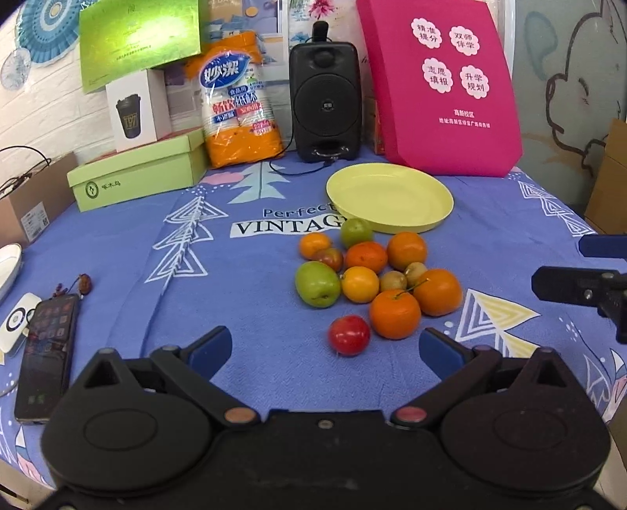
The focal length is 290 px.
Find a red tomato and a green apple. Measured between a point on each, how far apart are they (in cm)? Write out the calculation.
Red tomato: pixel (349, 333), depth ≈ 21.1 cm
Green apple: pixel (318, 287), depth ≈ 25.4 cm
Gap across the image ≈ 3.8 cm
Depth gap = 25.4 - 21.1 = 4.3 cm
Total distance = √(gap across the image² + depth gap²) = √(3.8² + 4.3²) = 5.7 cm
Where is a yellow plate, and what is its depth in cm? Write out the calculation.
Location: (399, 199)
Opposite edges: (326, 187), (452, 209)
Span in the image = √((452 - 326)² + (209 - 187)²) = 128 px
Physical span ≈ 18.2 cm
Distance from the camera = focal length × physical span / span in the image = 290 × 18.2 / 128 = 41.2 cm
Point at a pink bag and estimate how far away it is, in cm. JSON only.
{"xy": [441, 75], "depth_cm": 42.9}
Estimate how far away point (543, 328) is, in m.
0.211
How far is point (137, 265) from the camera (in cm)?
31.4
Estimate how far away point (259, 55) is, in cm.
47.8
